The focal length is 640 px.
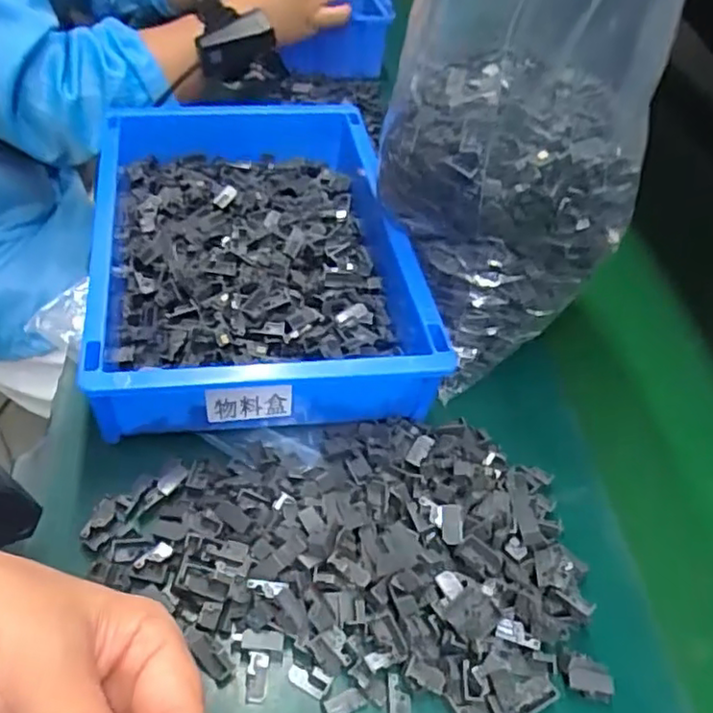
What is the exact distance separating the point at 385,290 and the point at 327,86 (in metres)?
0.350

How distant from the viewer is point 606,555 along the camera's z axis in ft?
1.283

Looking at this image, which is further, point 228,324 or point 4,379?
point 4,379

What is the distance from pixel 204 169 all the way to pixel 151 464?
0.938ft

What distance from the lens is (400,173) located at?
41.7 centimetres

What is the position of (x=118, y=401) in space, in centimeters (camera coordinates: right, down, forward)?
(-12.9, 2.4, 33.2)

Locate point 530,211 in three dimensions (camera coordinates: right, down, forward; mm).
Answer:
(98, -82, 399)

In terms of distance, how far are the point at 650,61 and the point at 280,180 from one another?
27.4 cm

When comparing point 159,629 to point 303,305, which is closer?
point 159,629

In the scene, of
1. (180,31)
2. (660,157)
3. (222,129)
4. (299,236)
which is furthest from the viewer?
(660,157)

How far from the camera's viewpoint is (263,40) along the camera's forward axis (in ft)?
1.994

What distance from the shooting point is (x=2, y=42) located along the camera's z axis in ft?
1.779

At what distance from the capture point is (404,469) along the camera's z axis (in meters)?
0.381

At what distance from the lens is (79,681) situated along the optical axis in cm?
14.5

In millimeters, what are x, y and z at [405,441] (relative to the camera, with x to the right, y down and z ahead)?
(29, 53, 392)

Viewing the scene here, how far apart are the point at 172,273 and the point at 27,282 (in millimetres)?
364

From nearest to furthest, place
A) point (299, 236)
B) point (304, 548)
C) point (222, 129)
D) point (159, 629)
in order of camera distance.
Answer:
point (159, 629)
point (304, 548)
point (299, 236)
point (222, 129)

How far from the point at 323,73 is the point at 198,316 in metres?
0.429

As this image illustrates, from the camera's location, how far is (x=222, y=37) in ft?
1.989

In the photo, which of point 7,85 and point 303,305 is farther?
point 7,85

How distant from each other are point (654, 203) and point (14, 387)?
2.655 ft

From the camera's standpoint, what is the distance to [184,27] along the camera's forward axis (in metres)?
0.622

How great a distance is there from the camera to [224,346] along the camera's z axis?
398 mm
